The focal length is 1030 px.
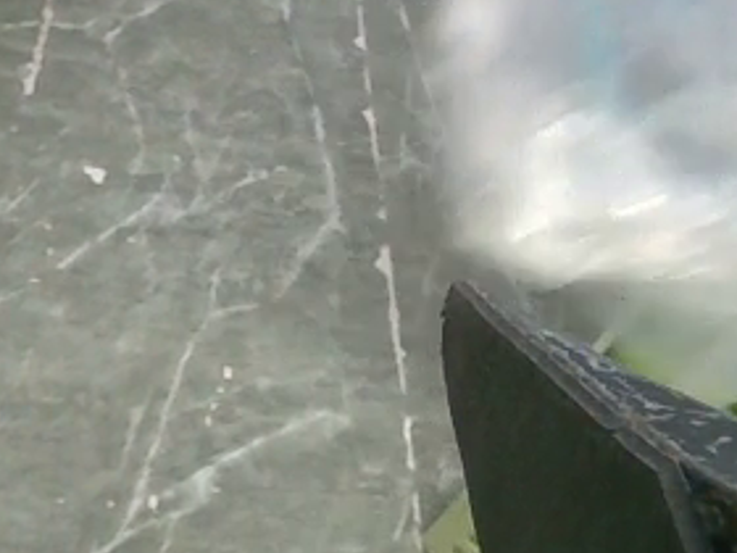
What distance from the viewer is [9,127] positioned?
1.800ft

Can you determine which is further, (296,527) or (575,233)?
(296,527)

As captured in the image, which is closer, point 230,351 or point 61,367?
point 61,367

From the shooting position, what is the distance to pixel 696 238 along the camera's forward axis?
29.2cm

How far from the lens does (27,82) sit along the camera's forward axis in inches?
22.57

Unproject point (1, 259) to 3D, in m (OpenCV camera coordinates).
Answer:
(-0.185, -0.008, 0.501)

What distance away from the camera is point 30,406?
467 millimetres

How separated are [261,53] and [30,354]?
0.943 ft

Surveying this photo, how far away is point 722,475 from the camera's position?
90 millimetres

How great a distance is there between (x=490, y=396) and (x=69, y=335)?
39.4cm

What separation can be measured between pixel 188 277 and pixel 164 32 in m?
0.19

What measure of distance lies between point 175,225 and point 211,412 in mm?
113

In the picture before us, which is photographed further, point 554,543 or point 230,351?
point 230,351

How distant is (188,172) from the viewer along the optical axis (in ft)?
1.94

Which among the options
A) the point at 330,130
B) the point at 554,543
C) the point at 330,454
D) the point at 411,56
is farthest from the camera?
the point at 411,56

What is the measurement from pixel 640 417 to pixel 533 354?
0.068ft

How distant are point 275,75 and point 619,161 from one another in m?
0.41

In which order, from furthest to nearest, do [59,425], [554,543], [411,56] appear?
1. [411,56]
2. [59,425]
3. [554,543]

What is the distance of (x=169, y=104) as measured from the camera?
24.22 inches

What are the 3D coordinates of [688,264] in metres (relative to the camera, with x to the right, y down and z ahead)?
(0.084, -0.004, 0.293)

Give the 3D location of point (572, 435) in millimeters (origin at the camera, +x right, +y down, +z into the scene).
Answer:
(21, 16, 113)

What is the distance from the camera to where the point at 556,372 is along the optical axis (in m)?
0.12

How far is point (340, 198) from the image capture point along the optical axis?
635 mm
